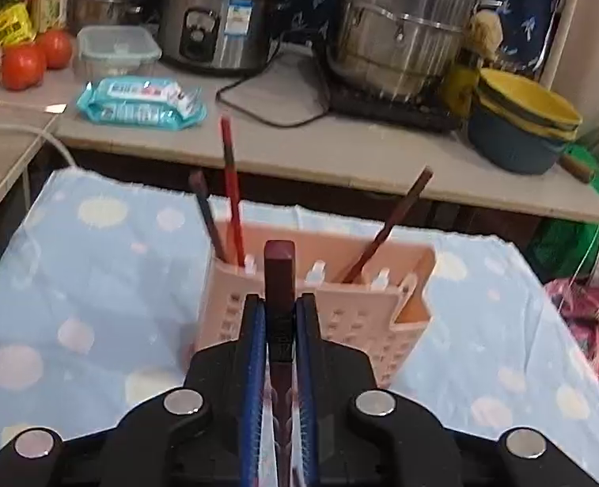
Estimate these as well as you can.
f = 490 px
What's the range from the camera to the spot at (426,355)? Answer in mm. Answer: 499
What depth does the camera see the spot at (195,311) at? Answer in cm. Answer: 47.1
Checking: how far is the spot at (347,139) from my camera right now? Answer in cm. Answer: 82.4
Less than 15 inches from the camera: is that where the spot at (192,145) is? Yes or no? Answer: no
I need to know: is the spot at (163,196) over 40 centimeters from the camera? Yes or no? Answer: yes
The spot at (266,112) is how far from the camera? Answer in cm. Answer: 84.5
